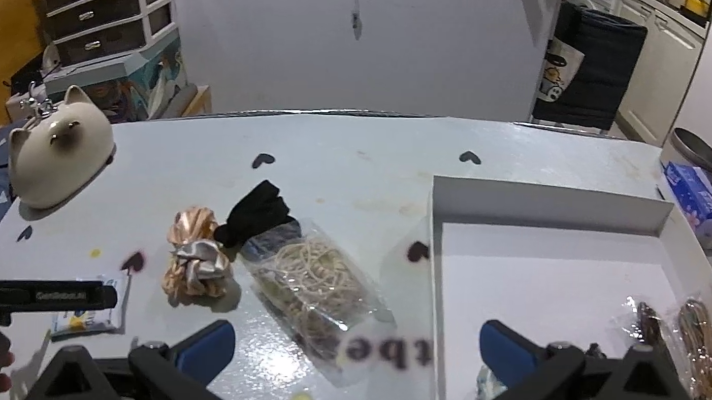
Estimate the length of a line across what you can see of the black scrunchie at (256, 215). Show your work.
Physical span ≈ 7.6 cm
Edges: (214, 233), (283, 197)
Span in pixels = sqrt((283 - 214)^2 + (233 - 197)^2) = 78 px
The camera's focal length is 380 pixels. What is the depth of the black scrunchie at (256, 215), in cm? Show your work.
Depth = focal length * physical span / span in pixels = 380 * 7.6 / 78 = 37.0 cm
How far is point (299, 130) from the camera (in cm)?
50.8
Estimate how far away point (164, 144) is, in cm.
49.0
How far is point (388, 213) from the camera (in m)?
0.40
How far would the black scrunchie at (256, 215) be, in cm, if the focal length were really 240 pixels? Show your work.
Depth = focal length * physical span / span in pixels = 240 * 7.6 / 78 = 23.4 cm
